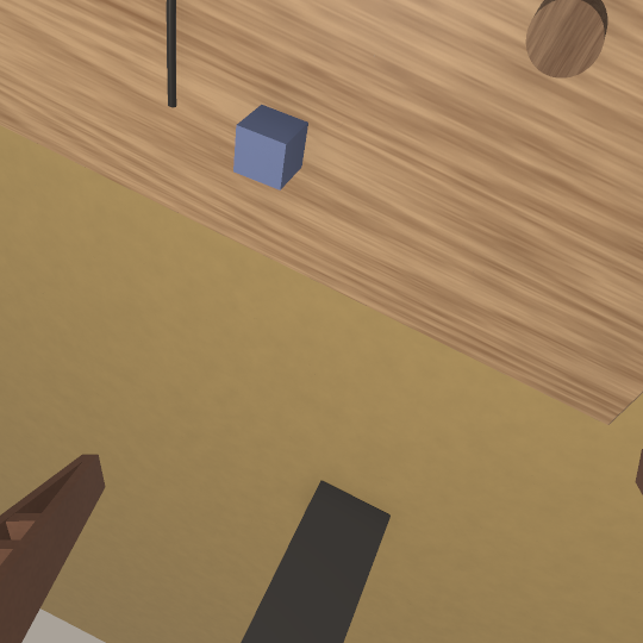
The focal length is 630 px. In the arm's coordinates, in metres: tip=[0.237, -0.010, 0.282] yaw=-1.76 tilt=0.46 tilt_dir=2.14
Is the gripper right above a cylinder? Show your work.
Cylinder: at (566, 36)
Where the gripper would land: (556, 32)
Offset right in the image ≈ 0.004 m
Offset up in the image ≈ 0.000 m
Image right, in the arm's axes = (cos(yaw), sin(yaw)) = (cos(-1.76), sin(-1.76)) = (-0.188, -0.982)
Image up, in the arm's axes = (-sin(yaw), cos(yaw)) = (0.982, -0.188)
Move = offset right × image right + offset up × image up = 0.004 × (-0.188, -0.982) + 0.000 × (0.982, -0.188) = (-0.001, -0.004) m
Target = tip + move = (0.237, -0.010) + (-0.001, -0.004) = (0.236, -0.014) m
Length of the move = √((-0.001)² + (-0.004)²) = 0.004 m
Lined up (within 0.02 m)? 0.004 < 0.02, so yes
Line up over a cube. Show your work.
Cube: at (269, 147)
Where the gripper would land: (556, 32)
Offset right in the image ≈ -0.153 m
Offset up in the image ≈ -0.077 m
Image right, in the arm's axes = (cos(yaw), sin(yaw)) = (cos(-1.76), sin(-1.76)) = (-0.188, -0.982)
Image up, in the arm's axes = (-sin(yaw), cos(yaw)) = (0.982, -0.188)
Move = offset right × image right + offset up × image up = -0.153 × (-0.188, -0.982) + (-0.077) × (0.982, -0.188) = (-0.047, 0.165) m
Target = tip + move = (0.237, -0.010) + (-0.047, 0.165) = (0.190, 0.155) m
Length of the move = √((-0.047)² + 0.165²) = 0.172 m
Lined up to begin with (within 0.02 m)? 0.172 ≥ 0.02, so no
